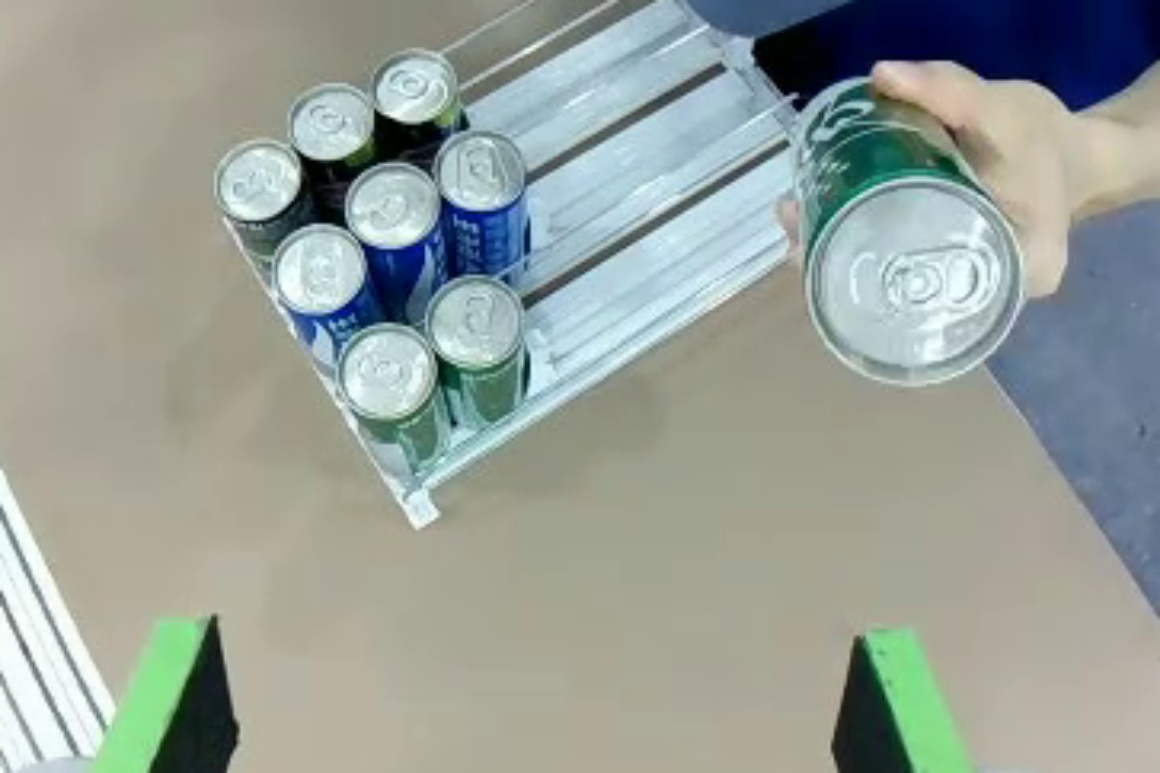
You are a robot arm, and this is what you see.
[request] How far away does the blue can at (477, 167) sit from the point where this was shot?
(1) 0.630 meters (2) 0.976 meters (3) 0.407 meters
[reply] 1
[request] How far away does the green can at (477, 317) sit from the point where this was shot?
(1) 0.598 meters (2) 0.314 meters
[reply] 1
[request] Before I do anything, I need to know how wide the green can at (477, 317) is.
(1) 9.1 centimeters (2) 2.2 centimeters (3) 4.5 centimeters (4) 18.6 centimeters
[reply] 3
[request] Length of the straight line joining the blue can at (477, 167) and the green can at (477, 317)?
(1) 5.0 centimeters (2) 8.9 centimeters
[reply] 2
